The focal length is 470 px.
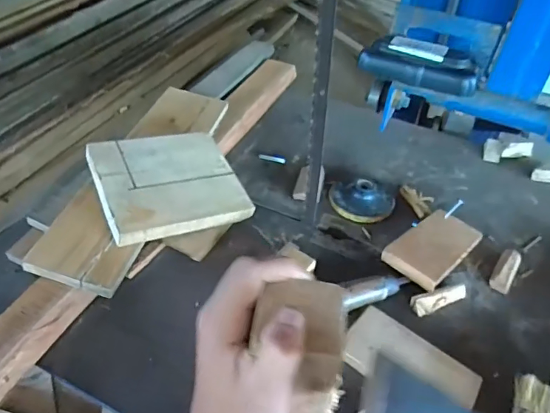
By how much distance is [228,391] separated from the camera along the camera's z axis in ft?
0.778

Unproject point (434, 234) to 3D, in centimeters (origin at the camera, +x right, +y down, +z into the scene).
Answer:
(20.3, 3.6, 60.5)

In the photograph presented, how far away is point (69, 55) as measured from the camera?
154.8 centimetres

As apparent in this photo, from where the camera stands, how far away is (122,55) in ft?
5.706

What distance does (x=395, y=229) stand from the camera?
25.28 inches

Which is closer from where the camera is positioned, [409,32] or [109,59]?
[409,32]

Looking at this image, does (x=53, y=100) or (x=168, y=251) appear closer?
(x=168, y=251)

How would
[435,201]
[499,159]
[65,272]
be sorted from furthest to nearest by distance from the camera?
[499,159], [435,201], [65,272]

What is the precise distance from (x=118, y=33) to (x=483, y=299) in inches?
63.41

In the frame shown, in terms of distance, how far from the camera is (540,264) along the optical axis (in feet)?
2.018

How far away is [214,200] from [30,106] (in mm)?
1124

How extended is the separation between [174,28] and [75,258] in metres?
1.639

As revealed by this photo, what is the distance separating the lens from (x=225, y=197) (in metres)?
0.609

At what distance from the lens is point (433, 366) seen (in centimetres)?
49.1

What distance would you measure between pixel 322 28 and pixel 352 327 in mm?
306

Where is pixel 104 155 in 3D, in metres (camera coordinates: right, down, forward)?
(-0.213, -0.063, 0.582)

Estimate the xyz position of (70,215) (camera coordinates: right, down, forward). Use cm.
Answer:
(-24.4, 1.1, 55.4)

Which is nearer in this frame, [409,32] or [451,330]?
[409,32]

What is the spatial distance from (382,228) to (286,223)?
0.131 m

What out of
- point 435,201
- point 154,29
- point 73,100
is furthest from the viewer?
point 154,29

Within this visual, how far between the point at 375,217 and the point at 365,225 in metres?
0.021

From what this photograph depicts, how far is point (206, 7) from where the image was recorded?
207.6cm

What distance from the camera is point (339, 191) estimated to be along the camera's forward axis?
2.232ft
